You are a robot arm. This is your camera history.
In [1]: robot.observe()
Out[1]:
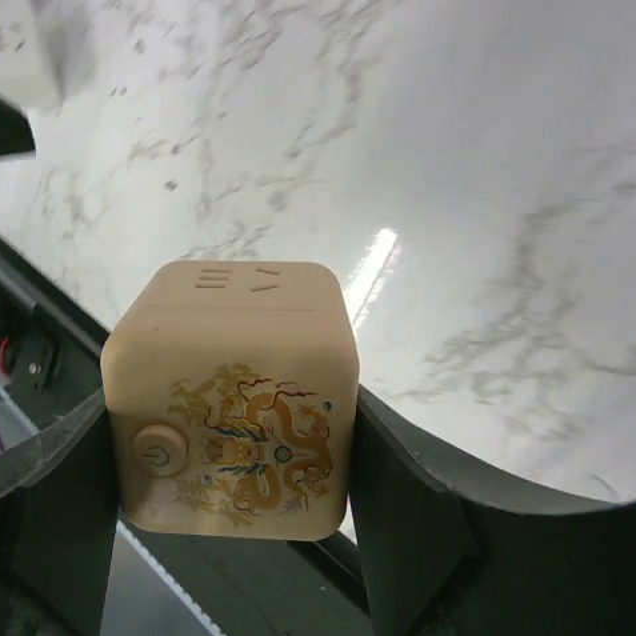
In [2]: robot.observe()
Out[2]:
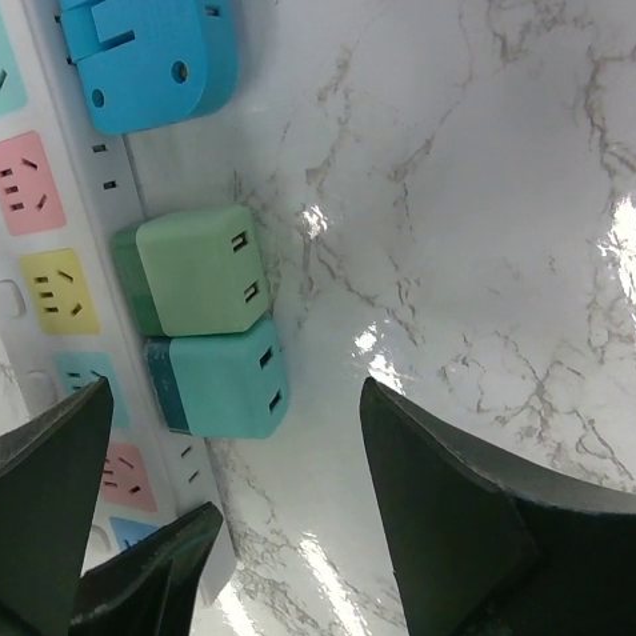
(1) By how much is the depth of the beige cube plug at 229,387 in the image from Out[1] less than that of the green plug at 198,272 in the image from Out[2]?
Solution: 60mm
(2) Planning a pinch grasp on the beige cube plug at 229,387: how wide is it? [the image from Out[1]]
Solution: 55mm
